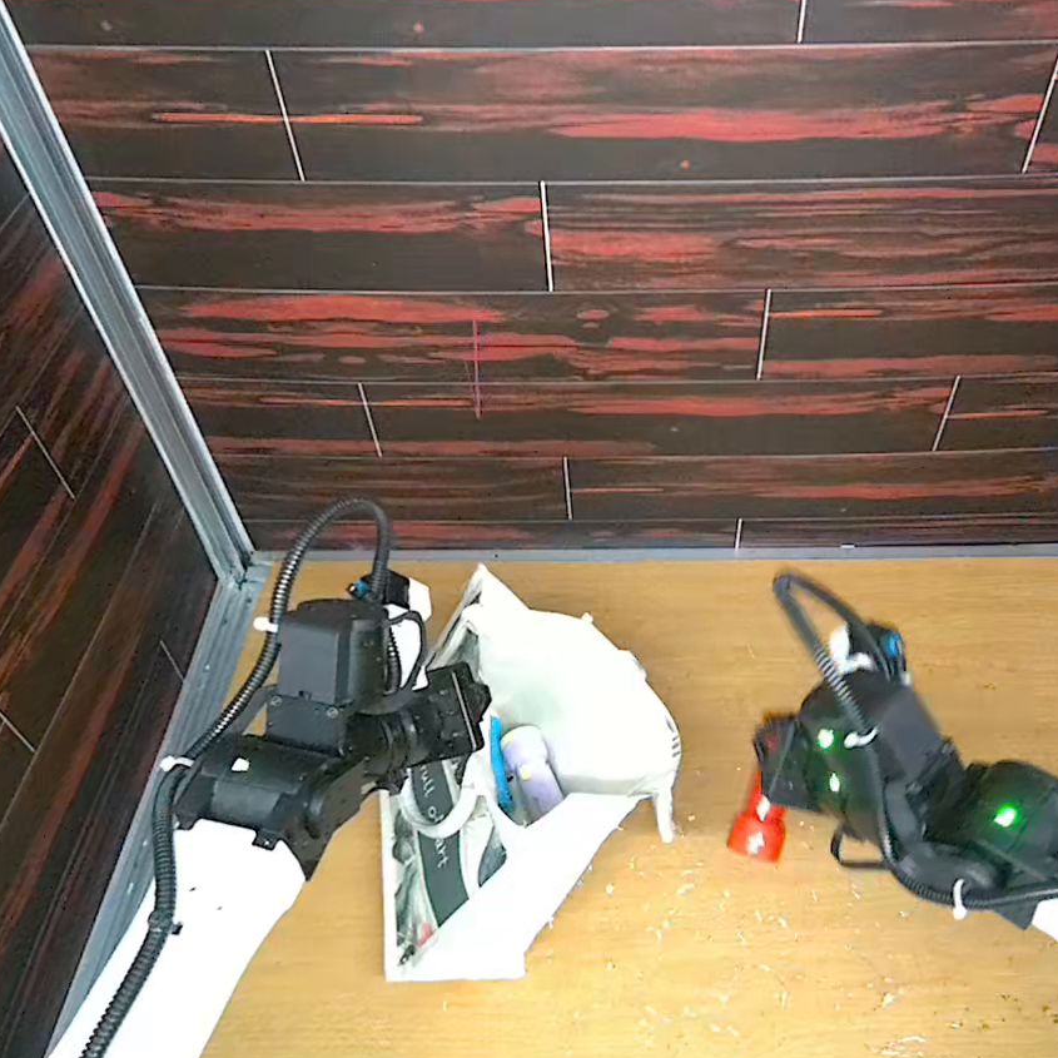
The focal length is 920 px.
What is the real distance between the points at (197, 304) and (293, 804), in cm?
71.1
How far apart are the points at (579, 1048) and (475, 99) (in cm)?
85.1
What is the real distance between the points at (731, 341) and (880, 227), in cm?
18.2
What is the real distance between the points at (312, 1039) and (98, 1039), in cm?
46.4
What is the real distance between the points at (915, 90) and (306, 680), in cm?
70.9
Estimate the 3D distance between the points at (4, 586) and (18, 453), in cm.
12.2
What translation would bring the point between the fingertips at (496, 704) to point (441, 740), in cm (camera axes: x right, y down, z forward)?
-2.4, 1.9, -10.5
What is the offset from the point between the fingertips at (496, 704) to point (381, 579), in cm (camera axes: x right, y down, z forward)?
-6.4, -9.6, -11.7
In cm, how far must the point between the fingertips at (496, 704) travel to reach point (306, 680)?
22.9
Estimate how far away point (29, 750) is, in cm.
85.0
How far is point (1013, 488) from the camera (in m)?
1.176
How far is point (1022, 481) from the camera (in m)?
1.164
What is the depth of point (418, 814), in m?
0.818
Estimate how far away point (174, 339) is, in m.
1.000
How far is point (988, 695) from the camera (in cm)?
108.0
